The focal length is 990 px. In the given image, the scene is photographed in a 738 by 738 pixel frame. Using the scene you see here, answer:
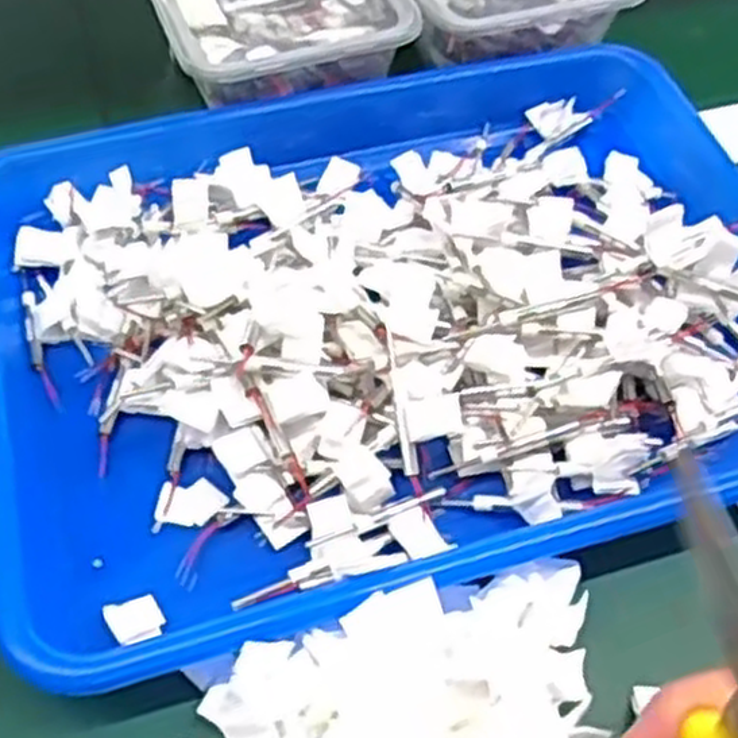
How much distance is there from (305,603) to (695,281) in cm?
20.1

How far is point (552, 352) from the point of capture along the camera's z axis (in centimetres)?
38.9

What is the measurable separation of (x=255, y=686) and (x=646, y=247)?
22.5 cm

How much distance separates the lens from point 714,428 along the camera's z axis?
368 mm

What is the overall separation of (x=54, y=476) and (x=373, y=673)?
138mm

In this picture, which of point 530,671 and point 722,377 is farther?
point 722,377

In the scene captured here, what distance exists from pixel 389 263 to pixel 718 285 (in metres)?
0.132

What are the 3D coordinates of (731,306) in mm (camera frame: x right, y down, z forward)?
(145, -25, 391)

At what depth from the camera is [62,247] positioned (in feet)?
1.366

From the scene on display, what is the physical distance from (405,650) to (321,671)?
2.7 centimetres

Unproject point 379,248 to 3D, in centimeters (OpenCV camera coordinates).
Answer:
(0.5, -5.0, 41.0)

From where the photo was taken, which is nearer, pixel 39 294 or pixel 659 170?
pixel 39 294

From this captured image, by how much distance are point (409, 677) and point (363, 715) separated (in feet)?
0.059

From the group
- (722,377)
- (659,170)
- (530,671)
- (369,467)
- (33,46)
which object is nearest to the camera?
(530,671)

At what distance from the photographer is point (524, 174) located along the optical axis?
1.461ft

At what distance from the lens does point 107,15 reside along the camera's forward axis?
545mm

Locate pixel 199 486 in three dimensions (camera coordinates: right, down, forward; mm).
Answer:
(-62, 43, 360)

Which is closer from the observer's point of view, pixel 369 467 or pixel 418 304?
pixel 369 467

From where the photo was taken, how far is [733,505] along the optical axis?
0.372 meters

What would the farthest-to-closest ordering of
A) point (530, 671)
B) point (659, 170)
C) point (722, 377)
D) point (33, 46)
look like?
point (33, 46) → point (659, 170) → point (722, 377) → point (530, 671)

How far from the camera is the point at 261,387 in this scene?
357mm

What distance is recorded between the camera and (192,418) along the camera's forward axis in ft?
1.171

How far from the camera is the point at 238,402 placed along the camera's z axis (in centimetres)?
35.8
